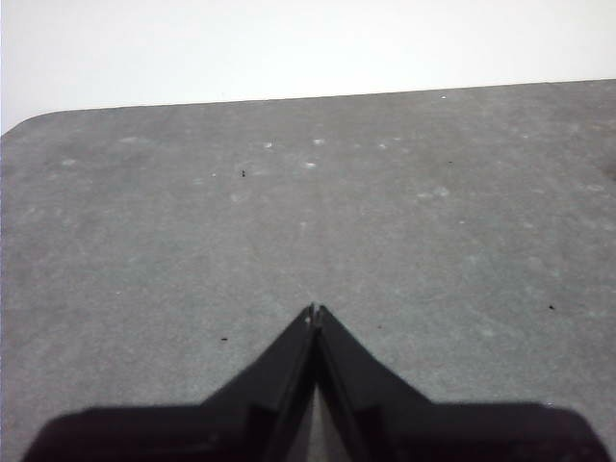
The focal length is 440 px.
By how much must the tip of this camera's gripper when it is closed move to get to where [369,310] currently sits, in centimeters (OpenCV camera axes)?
(3.7, 2.8, 17.0)

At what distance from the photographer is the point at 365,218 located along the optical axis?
40.5cm

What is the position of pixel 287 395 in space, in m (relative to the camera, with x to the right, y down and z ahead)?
(-0.005, 0.031, 0.082)

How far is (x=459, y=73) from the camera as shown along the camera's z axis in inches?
29.06

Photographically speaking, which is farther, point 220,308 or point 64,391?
point 220,308

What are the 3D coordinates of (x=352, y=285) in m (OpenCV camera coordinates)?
(0.028, 0.040, 0.326)

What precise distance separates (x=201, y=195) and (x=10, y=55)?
0.456 m

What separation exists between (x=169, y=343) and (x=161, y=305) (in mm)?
40

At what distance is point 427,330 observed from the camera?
285 millimetres

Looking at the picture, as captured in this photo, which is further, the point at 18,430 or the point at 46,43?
the point at 46,43

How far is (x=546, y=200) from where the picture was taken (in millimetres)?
422

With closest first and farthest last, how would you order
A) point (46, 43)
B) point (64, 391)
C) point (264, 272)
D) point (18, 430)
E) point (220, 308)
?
point (18, 430) < point (64, 391) < point (220, 308) < point (264, 272) < point (46, 43)

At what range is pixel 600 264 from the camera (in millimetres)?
338

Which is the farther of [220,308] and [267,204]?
[267,204]

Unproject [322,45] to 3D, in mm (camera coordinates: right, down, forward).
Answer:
(12, -294, 692)

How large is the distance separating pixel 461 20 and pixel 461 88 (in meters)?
0.107

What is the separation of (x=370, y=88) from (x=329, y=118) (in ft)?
0.452

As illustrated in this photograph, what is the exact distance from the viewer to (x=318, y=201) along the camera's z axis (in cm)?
43.6

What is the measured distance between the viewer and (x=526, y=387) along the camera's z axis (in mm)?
247

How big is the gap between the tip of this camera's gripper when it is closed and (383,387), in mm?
51

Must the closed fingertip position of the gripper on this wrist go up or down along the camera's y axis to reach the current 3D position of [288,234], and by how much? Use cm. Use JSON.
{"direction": "up", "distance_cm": 2.5}

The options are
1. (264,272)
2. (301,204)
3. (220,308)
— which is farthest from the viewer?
(301,204)

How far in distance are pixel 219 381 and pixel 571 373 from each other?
0.204m

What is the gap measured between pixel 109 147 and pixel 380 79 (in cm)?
43.4

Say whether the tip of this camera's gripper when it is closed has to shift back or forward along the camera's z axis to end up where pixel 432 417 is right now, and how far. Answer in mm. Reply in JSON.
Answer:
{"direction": "back", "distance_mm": 78}

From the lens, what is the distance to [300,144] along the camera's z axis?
562 millimetres

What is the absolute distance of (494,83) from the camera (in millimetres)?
752
